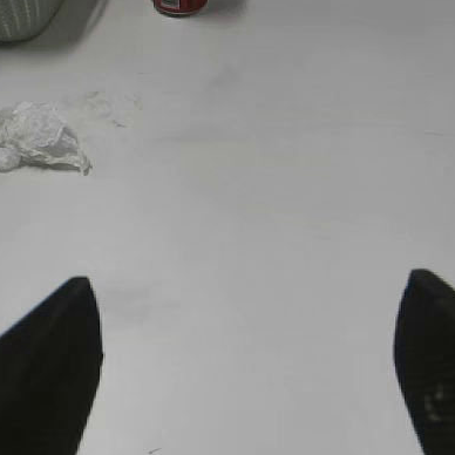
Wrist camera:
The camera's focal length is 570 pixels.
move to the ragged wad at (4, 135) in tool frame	17.7 cm left, then 5.9 cm down, then 31.3 cm forward.
